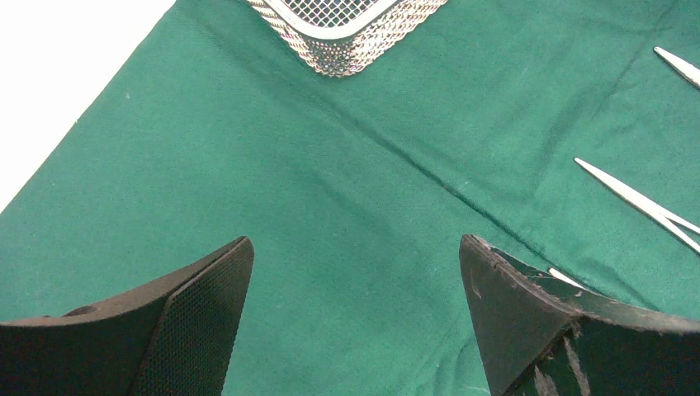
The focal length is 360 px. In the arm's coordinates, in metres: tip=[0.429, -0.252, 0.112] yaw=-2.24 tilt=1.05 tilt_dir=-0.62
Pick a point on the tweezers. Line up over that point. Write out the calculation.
Tweezers: pixel (681, 66)
Spot straight below the gripper: (367, 251)
Offset right in the image ~ 0.213 m
Offset up in the image ~ 0.123 m
Image right, in the arm's axes = (cos(yaw), sin(yaw)) = (cos(-2.24), sin(-2.24)) = (-0.620, -0.784)
Image up, in the arm's axes = (-sin(yaw), cos(yaw)) = (0.784, -0.620)
Move = offset right * image right + offset up * image up = 0.213 * (-0.620, -0.784) + 0.123 * (0.784, -0.620) = (-0.036, -0.243) m
Goal = tip + move = (0.429, -0.252) + (-0.036, -0.243) = (0.393, -0.495) m
Distance to move = sqrt((-0.036)**2 + (-0.243)**2) = 0.246 m
Already lined up (within 0.02 m)? 0.246 >= 0.02, so no
